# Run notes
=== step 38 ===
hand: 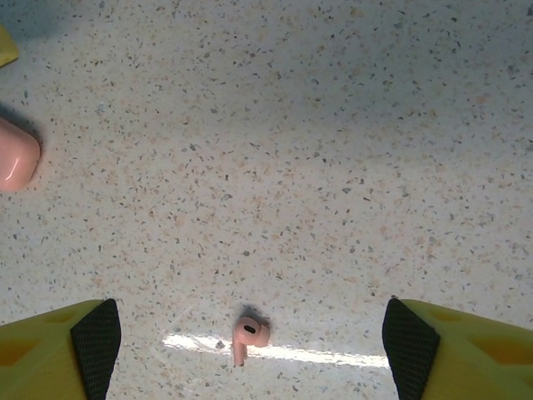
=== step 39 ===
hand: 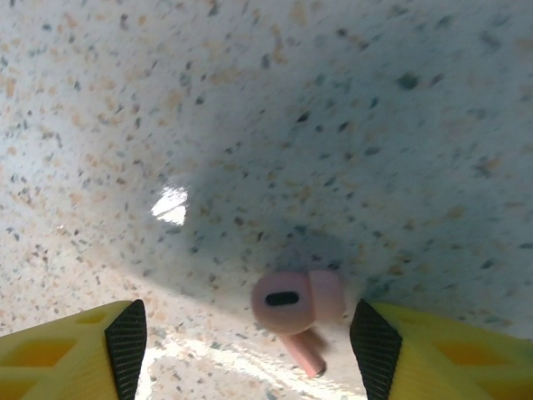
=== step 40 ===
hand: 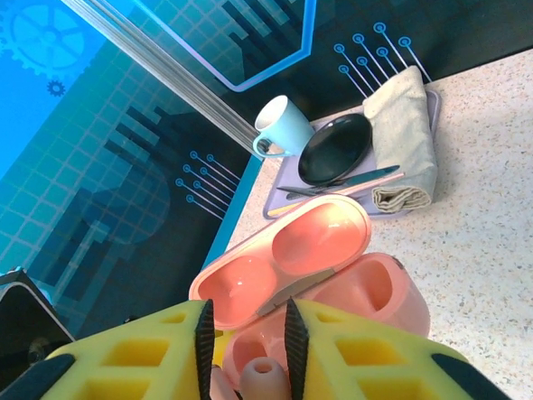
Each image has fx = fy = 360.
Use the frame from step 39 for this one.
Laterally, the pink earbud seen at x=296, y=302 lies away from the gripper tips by 0.01m right.
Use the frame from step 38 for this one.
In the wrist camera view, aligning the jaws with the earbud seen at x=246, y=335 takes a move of 0.00m left and 0.10m down.
